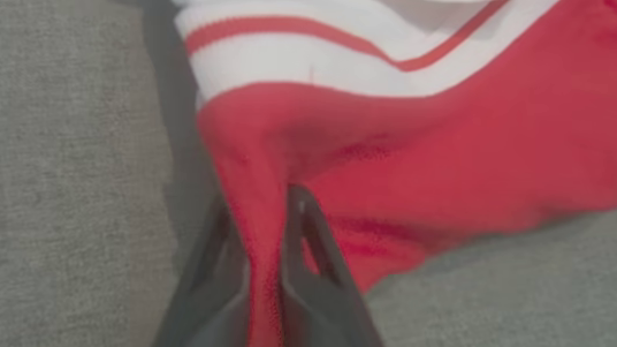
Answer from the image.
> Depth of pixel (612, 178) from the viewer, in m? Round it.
0.17
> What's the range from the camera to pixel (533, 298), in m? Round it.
0.16
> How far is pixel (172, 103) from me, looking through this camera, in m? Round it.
0.15
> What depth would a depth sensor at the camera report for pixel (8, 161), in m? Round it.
0.14
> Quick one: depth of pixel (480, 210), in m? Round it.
0.15
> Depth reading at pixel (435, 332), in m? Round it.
0.15
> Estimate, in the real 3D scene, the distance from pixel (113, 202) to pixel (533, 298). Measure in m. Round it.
0.12
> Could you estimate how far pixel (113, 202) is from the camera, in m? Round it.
0.14
